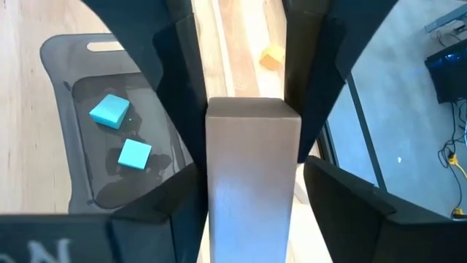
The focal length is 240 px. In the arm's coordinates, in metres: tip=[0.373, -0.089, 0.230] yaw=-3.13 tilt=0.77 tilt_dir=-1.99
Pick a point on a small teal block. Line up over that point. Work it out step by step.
Small teal block: pixel (107, 113)
Spot straight below the gripper: (256, 170)
Error right in the image ≈ -0.093 m
Error up in the image ≈ 0.091 m
Image right, in the arm's axes = (cos(yaw), sin(yaw)) = (cos(-3.13), sin(-3.13)) = (-1.000, -0.012)
Image up, in the arm's axes = (-sin(yaw), cos(yaw)) = (0.012, -1.000)
Move = error right × image right + error up × image up = -0.093 × (-1.000, -0.012) + 0.091 × (0.012, -1.000) = (0.094, -0.090) m
Target = tip + move = (0.373, -0.089) + (0.094, -0.090) = (0.467, -0.179) m
Length of the move = √(0.094² + (-0.090)²) = 0.130 m
Lined up to begin with (within 0.02 m)? 0.130 ≥ 0.02, so no
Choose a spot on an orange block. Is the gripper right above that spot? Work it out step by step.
Orange block: pixel (273, 54)
Spot straight below the gripper: (256, 170)
Error right in the image ≈ 0.146 m
Error up in the image ≈ 0.242 m
Image right, in the arm's axes = (cos(yaw), sin(yaw)) = (cos(-3.13), sin(-3.13)) = (-1.000, -0.012)
Image up, in the arm's axes = (-sin(yaw), cos(yaw)) = (0.012, -1.000)
Move = error right × image right + error up × image up = 0.146 × (-1.000, -0.012) + 0.242 × (0.012, -1.000) = (-0.143, -0.244) m
Target = tip + move = (0.373, -0.089) + (-0.143, -0.244) = (0.230, -0.333) m
Length of the move = √((-0.143)² + (-0.244)²) = 0.283 m
Lined up (within 0.02 m)? 0.283 ≥ 0.02, so no
